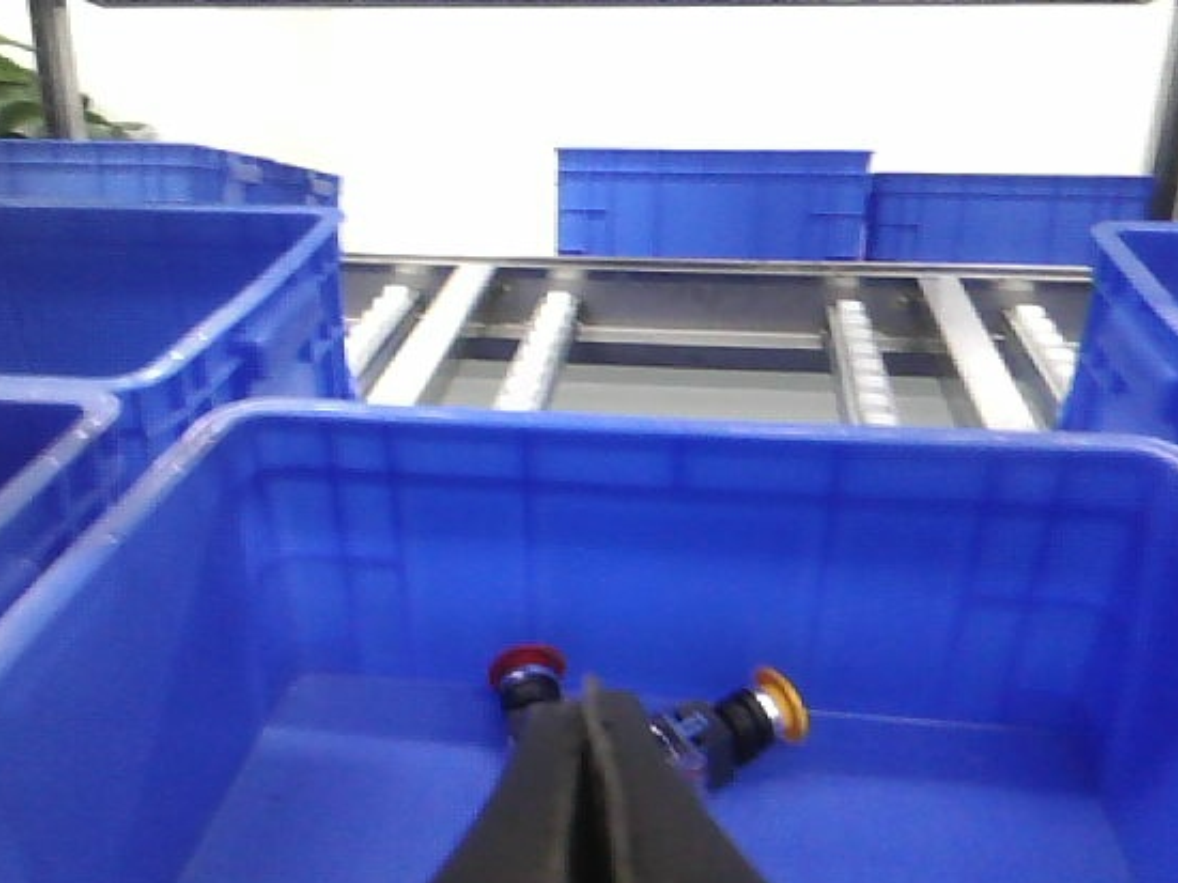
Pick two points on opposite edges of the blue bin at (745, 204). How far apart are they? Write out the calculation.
Real size ≈ 41.8 cm
Edge pixels: (558, 203), (864, 206)
Apparent size = √((864 − 558)² + (206 − 203)²) = 306 px
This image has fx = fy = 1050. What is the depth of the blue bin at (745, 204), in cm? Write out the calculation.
Depth = focal length × real size ÷ apparent size = 1050 × 41.8 ÷ 306 = 143.4 cm
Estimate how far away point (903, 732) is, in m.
0.522
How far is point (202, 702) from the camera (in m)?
0.461
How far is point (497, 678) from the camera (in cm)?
51.7
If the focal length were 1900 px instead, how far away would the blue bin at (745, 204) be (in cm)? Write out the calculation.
Depth = focal length × real size ÷ apparent size = 1900 × 41.8 ÷ 306 = 259.5 cm
